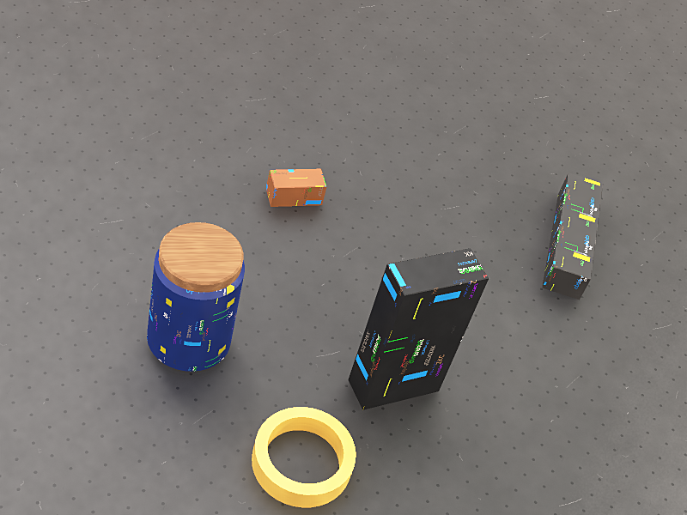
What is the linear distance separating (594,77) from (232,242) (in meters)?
0.781

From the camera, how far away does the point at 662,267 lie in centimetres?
138.8

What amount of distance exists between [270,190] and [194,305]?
0.297m

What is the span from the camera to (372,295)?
126.2cm

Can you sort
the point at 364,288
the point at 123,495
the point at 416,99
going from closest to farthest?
the point at 123,495, the point at 364,288, the point at 416,99

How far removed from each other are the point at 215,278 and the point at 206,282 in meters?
0.011

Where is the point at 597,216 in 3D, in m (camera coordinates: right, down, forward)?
(0.316, -0.051, 1.368)

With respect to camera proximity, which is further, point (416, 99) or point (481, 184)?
point (416, 99)

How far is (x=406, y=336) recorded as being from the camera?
107.1 centimetres

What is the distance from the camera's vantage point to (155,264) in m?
1.068

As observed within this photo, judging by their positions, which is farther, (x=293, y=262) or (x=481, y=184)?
(x=481, y=184)

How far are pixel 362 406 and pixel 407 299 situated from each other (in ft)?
0.579

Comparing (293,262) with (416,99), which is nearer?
(293,262)

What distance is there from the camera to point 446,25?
165.4 cm

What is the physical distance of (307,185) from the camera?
131.4 centimetres

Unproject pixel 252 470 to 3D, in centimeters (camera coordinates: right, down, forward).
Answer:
(-8.9, 20.9, 107.8)

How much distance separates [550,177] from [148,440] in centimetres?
67.1

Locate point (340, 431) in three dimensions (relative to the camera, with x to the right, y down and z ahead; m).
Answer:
(-0.003, 0.174, 1.100)

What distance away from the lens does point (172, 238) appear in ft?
3.508

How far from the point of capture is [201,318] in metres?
1.072

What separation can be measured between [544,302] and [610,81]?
19.14 inches

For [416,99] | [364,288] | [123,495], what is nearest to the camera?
[123,495]

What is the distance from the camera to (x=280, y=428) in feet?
3.614
